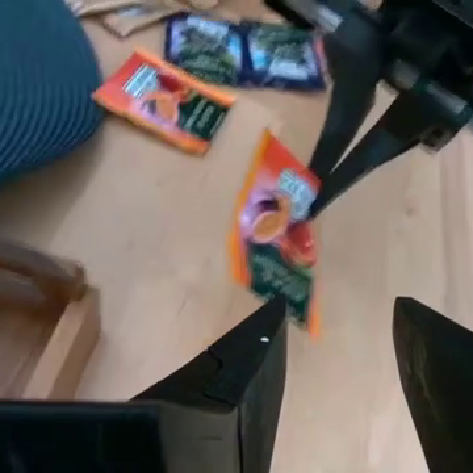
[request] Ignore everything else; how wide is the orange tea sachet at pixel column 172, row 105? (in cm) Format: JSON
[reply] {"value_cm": 7.4}
